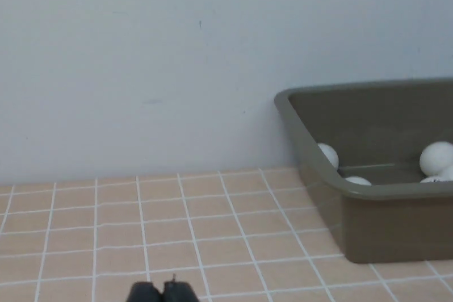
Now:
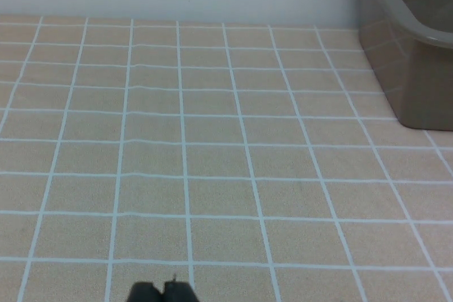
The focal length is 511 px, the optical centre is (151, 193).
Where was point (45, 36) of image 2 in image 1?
[17, 204]
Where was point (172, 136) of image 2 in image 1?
hidden
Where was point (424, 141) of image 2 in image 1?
[370, 274]
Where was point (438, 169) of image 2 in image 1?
out of view
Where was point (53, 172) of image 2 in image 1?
out of view
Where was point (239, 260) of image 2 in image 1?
out of view
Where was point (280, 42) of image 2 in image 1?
[231, 188]
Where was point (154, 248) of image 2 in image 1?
out of view
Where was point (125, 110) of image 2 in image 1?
[94, 273]
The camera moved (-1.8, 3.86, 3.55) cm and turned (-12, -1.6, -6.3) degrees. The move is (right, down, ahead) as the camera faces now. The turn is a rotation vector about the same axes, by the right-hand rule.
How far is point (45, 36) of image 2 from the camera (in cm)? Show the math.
In image 1: (17, 204)
Lens distortion: small
Corrected for the turn = (17, 204) rotated by (12, 1.6, 6.3) degrees = (35, 82)
Parallax in y = 82 − 36 = 46 px
Pixels from centre = 82 − 193 = -111 px
Depth = (focal length × move down − pixels from centre × move ahead) / parallax = (511 × 3.86 − (-111) × 3.55) / 46 = (1972.46 − (-394.05)) / 46 = 2366.51 / 46 = 51.4 cm
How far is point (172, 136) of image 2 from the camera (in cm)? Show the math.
In image 1: hidden, so can't triangulate
Depth ≈ 39.8 cm
